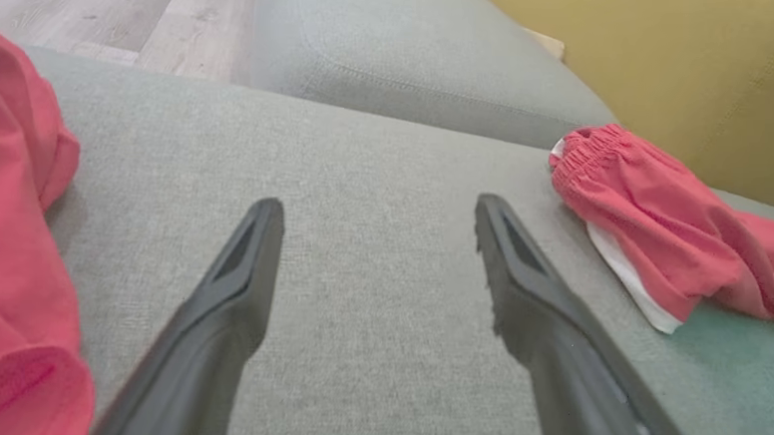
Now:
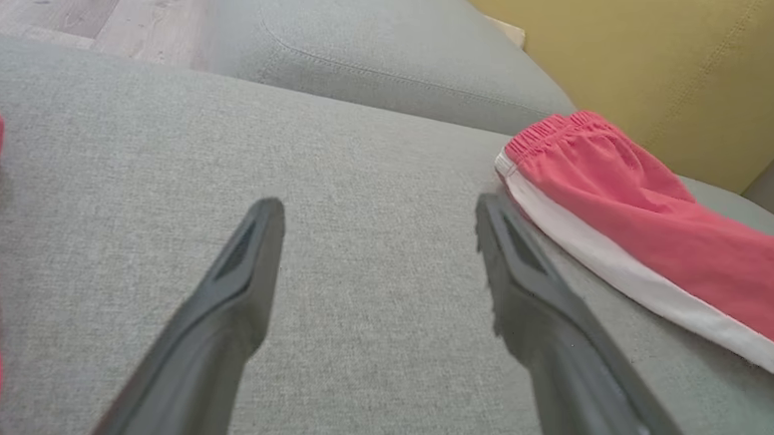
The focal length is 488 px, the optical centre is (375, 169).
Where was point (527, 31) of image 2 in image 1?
[566, 43]
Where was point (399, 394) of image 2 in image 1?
[463, 421]
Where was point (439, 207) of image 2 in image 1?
hidden
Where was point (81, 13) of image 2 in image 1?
[126, 27]
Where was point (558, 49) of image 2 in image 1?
[598, 61]
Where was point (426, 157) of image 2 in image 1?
[475, 175]
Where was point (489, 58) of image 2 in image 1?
[529, 71]
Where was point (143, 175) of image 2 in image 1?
[206, 194]
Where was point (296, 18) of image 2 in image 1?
[339, 33]
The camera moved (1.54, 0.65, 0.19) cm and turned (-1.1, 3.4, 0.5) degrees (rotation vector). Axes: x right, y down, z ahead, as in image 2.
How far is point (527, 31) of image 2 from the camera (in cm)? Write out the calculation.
Match in image 1: (566, 43)
Lens distortion: small
Without the rotation = (566, 43) rotated by (1.1, -3.4, -0.5) degrees = (533, 34)
Parallax in x = 533 - 527 = 6 px, too small to triangulate
Estimated depth ~ 105.8 cm
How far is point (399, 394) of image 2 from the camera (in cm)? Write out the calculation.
Match in image 1: (463, 421)
Lens distortion: small
Without the rotation = (463, 421) rotated by (1.1, -3.4, -0.5) degrees = (435, 406)
Parallax in x = 435 - 399 = 36 px
Pixels from centre = 435 - 375 = 60 px
Depth = (focal length * move right - pixels from centre * move ahead) / parallax = (488 * 1.54 - 60 * 0.19) / 36 = (751.52 - 11.4) / 36 = 740.12 / 36 = 20.6 cm
